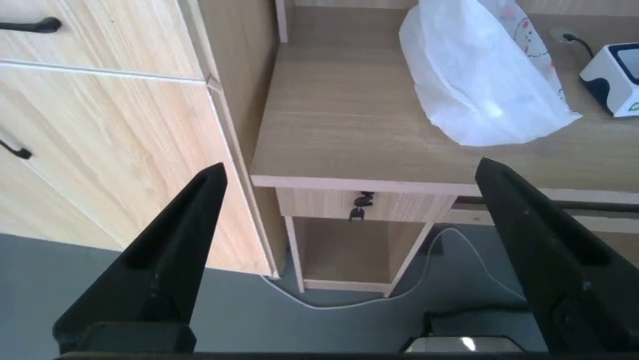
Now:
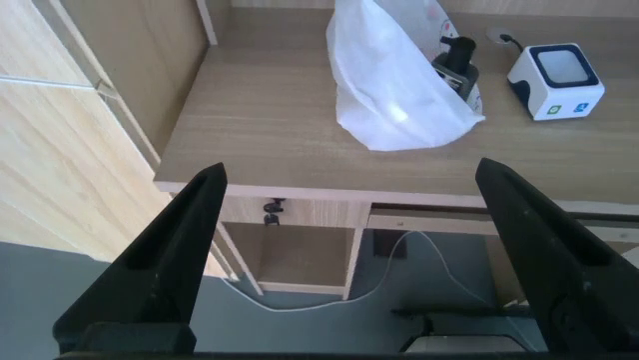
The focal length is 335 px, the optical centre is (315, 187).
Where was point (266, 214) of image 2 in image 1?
[354, 208]
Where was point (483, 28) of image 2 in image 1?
[546, 28]
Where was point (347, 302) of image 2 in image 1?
[387, 300]
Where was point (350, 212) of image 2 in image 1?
[433, 206]
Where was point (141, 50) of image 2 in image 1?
[237, 46]
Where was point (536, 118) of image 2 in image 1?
[616, 115]
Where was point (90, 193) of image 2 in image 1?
[158, 189]
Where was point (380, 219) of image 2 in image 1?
[459, 213]
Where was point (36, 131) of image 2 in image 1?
[127, 126]
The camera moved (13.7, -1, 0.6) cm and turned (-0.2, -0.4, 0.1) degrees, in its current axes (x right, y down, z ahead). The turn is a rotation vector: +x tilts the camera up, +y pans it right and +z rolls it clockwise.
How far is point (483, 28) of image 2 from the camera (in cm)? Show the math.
Same point in image 1: (546, 28)
Lens distortion: small
Without the rotation = (546, 28) rotated by (0.2, 0.4, -0.1) degrees = (550, 25)
Disparity in x = 550 - 483 = 67 px
Pixels from centre = 550 - 315 = 235 px
Depth = (focal length * move right - pixels from centre * move ahead) / disparity = (335 * 13.7 - 235 * 0.6) / 67 = (4589.5 - 141) / 67 = 4448.5 / 67 = 66.4 cm
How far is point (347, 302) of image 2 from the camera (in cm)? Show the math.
Same point in image 1: (387, 300)
Lens distortion: small
Without the rotation = (387, 300) rotated by (0.2, 0.4, -0.1) degrees = (390, 299)
Disparity in x = 390 - 347 = 43 px
Pixels from centre = 390 - 315 = 75 px
Depth = (focal length * move right - pixels from centre * move ahead) / disparity = (335 * 13.7 - 75 * 0.6) / 43 = (4589.5 - 45) / 43 = 4544.5 / 43 = 105.7 cm
